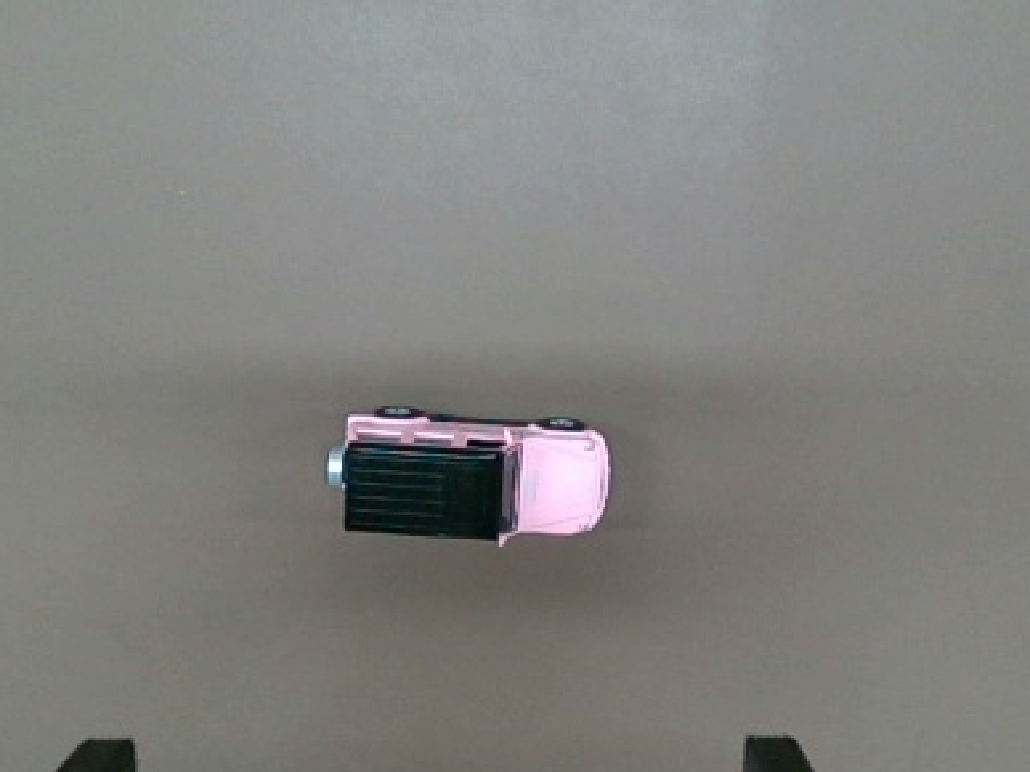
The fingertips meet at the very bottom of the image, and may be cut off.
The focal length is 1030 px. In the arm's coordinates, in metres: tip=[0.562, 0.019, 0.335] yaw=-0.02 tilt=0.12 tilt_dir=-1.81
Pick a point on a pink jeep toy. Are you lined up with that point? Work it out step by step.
Pink jeep toy: pixel (412, 470)
Where the gripper would land: (504, 350)
Gap right in the image ≈ -0.040 m
Gap up in the image ≈ -0.041 m
Image right, in the arm's axes = (cos(yaw), sin(yaw)) = (cos(-0.02), sin(-0.02)) = (1.000, -0.020)
Image up, in the arm's axes = (-sin(yaw), cos(yaw)) = (0.020, 1.000)
Move = gap right × image right + gap up × image up = -0.040 × (1.000, -0.020) + (-0.041) × (0.020, 1.000) = (-0.041, -0.040) m
Target = tip + move = (0.562, 0.019) + (-0.041, -0.040) = (0.521, -0.021) m
Distance to move = √((-0.041)² + (-0.040)²) = 0.057 m
Lined up (within 0.02 m)? 0.057 ≥ 0.02, so no
